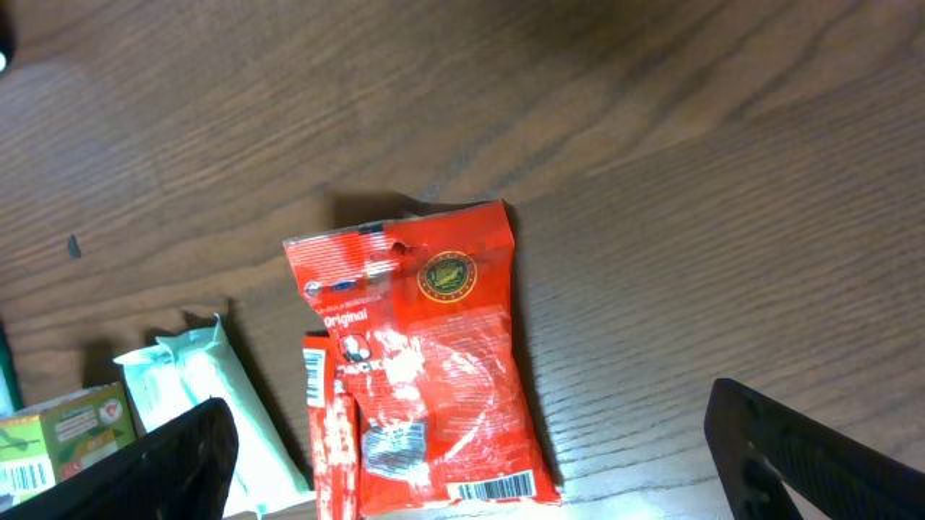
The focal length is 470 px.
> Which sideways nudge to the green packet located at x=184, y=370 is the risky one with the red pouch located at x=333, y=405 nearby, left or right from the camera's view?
right
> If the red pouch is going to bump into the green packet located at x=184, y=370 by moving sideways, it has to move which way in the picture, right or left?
left
